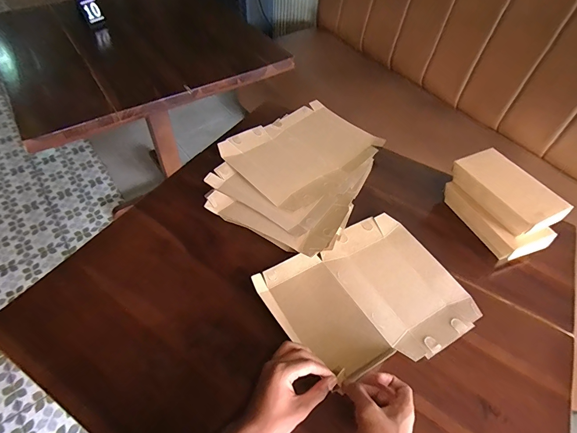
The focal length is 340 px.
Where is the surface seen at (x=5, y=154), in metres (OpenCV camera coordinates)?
(-1.486, -0.328, 1.773)

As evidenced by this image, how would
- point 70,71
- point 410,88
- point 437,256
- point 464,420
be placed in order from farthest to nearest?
point 410,88 → point 70,71 → point 437,256 → point 464,420

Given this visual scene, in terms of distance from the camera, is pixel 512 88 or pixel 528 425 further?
pixel 512 88

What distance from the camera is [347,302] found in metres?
0.555

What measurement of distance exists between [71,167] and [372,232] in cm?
168.7

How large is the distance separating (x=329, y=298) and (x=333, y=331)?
0.182 feet

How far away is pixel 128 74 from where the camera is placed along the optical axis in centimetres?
128.6

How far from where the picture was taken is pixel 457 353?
0.513 meters

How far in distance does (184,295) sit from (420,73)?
57.49 inches

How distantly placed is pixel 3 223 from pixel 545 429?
1.941 metres

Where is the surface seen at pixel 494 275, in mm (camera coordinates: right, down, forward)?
(398, 115, 654)

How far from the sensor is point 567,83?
114.0 centimetres

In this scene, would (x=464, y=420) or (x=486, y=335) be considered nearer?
(x=464, y=420)

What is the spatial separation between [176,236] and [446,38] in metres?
1.394

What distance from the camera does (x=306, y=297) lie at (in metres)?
0.563

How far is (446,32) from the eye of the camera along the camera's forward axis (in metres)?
1.396

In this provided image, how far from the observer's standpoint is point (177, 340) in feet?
1.690

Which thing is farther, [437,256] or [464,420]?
[437,256]

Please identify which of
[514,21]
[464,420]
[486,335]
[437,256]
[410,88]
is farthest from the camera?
[410,88]

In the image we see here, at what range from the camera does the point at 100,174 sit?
170.7cm

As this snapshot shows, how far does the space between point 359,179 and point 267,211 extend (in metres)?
0.223

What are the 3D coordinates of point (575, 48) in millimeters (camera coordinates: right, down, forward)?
(937, -547, 1103)

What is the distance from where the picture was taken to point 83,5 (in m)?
1.051
